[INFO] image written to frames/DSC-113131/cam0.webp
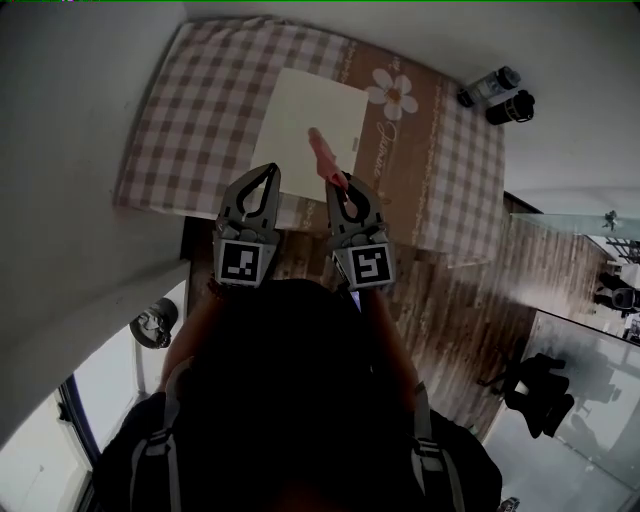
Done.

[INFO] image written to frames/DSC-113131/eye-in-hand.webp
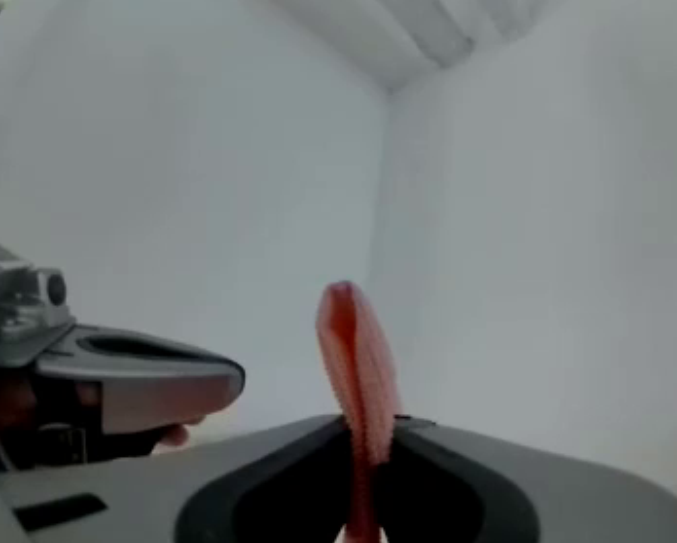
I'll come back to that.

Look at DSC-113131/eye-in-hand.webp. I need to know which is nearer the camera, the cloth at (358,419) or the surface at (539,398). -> cloth at (358,419)
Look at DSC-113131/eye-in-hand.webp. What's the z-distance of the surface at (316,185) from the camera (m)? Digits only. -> 0.798
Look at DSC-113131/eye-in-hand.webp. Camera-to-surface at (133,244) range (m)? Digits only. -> 0.522
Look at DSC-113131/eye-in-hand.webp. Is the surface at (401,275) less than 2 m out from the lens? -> yes
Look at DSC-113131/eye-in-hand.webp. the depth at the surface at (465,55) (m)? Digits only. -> 0.751
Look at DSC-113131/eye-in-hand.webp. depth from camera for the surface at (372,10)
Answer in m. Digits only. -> 0.698
